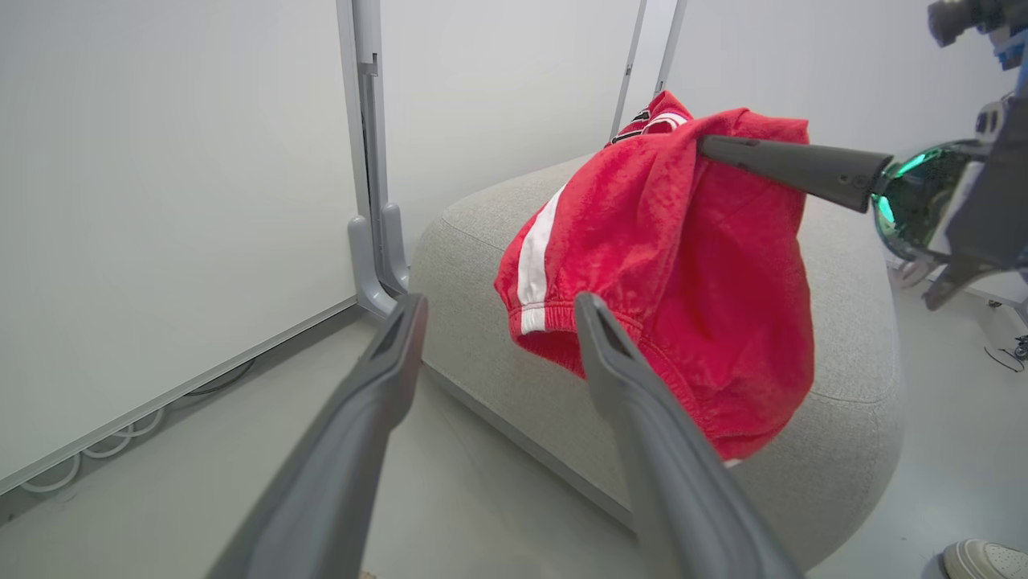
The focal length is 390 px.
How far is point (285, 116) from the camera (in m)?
0.539
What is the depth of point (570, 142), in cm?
125.1
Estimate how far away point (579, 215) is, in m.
0.227
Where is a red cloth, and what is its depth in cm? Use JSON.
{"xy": [662, 234], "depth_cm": 20.2}
